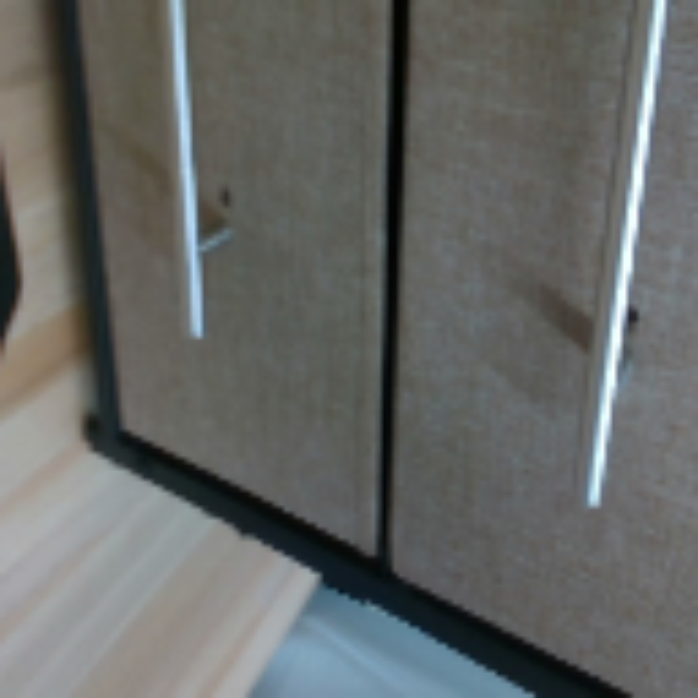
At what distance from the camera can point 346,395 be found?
37.3 centimetres

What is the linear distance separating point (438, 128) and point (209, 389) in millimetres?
194

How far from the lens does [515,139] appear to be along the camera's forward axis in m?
0.290

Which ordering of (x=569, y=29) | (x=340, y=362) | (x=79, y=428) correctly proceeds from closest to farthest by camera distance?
(x=569, y=29), (x=340, y=362), (x=79, y=428)

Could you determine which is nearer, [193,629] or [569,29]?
[569,29]

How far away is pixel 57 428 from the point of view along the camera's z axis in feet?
1.522

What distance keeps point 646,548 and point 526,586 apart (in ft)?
0.202

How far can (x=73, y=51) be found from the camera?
39.5cm

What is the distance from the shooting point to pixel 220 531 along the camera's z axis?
64.9 centimetres

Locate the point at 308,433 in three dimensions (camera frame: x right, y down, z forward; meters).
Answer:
(-0.024, 0.038, 0.392)

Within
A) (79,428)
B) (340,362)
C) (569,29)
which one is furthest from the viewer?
(79,428)

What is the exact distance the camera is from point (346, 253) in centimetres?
35.1

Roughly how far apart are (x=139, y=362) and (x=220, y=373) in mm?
65

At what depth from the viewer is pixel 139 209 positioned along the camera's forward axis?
1.326 ft

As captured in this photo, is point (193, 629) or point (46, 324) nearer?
point (46, 324)

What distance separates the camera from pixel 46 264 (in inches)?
17.29

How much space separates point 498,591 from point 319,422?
0.391ft

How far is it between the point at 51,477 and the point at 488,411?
1.008 ft

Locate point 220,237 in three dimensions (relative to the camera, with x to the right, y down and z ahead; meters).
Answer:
(-0.073, -0.047, 0.382)

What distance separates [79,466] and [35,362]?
7.2 centimetres

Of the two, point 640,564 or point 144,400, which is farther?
point 144,400

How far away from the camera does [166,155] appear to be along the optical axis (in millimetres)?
385

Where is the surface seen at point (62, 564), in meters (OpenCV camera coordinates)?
(-0.205, 0.116, 0.484)
